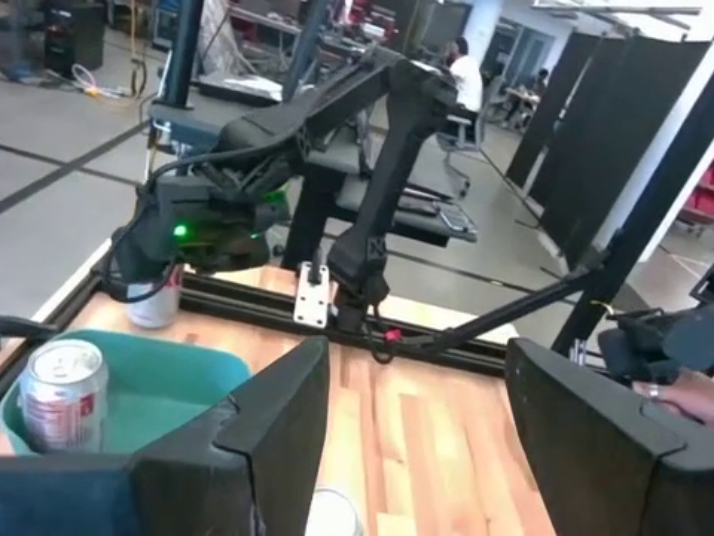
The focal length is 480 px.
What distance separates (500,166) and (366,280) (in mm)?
5266

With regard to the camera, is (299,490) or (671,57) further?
(671,57)

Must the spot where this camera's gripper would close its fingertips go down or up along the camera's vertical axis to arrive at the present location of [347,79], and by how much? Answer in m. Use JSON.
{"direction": "up", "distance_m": 0.224}

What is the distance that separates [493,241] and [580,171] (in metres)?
1.002

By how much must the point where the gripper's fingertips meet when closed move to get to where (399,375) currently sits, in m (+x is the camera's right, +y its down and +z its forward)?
(0.050, 0.145, 0.624)

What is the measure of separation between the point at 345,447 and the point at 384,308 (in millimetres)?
319

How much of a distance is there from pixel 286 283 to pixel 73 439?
452 mm

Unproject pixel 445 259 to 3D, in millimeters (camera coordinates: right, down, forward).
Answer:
(603, -54, 3268)

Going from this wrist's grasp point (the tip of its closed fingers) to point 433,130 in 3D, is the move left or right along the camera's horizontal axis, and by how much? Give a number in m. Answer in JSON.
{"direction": "right", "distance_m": 0.079}

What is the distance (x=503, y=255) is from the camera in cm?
364.6

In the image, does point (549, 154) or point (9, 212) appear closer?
point (9, 212)

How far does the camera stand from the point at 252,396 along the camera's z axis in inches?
2.96

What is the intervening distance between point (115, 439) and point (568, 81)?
5.203 metres

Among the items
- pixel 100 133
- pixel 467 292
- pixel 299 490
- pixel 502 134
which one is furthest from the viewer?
pixel 502 134

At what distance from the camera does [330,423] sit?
24.04 inches

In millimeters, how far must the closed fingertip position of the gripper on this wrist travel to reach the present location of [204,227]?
411

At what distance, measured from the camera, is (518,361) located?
0.097m

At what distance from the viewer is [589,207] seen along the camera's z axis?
368.2 centimetres

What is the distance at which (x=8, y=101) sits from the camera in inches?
133.73

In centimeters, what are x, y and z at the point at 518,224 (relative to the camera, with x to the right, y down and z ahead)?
(149.8, -40.6, 442.0)

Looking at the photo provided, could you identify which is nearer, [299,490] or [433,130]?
[299,490]

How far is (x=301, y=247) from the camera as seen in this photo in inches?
46.89

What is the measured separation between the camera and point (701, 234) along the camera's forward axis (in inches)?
210.40

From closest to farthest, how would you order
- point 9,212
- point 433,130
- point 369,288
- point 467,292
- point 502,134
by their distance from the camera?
point 433,130 < point 369,288 < point 9,212 < point 467,292 < point 502,134

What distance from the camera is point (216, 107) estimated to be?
1168 mm

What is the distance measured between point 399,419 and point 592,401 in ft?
2.003

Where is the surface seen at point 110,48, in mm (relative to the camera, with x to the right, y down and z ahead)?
(-2533, -2258, 5046)
